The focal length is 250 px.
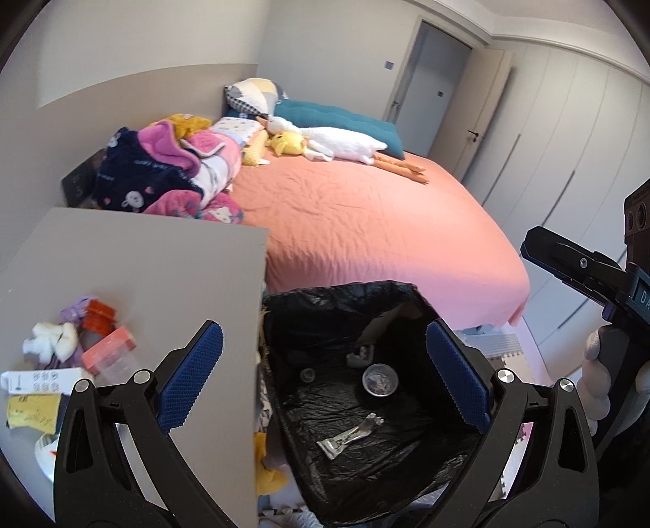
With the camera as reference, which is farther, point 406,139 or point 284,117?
point 406,139

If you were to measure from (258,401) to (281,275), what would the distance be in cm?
62.5

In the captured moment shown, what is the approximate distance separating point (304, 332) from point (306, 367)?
0.105 metres

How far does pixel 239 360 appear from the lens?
0.740 ft

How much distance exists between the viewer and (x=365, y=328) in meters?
0.553

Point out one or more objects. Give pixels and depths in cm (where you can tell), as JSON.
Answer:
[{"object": "white box", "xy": [37, 380]}, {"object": "black bag", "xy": [325, 309], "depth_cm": 45.3}, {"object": "orange sheet", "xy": [366, 219], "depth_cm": 103.3}, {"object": "snack wrapper", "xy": [349, 437], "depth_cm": 41.9}, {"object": "yellow paper", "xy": [31, 412]}, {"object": "grey table", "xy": [154, 268], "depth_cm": 26.9}]

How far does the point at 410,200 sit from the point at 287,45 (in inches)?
87.34

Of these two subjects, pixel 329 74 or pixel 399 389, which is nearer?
pixel 399 389

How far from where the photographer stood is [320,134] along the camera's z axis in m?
1.402

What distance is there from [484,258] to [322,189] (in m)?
0.869

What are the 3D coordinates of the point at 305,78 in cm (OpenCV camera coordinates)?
(-23.1, -196.4, 220.1)

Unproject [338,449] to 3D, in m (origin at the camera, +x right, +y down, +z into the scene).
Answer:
(0.022, 0.378, 0.392)

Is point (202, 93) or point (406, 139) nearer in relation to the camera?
point (202, 93)

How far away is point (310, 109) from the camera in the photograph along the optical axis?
5.360 feet

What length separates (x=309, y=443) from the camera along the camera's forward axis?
40.0cm

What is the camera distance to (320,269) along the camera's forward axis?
834 mm

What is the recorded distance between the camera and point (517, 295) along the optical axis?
1.100m

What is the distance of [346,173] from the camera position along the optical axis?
131.9 centimetres
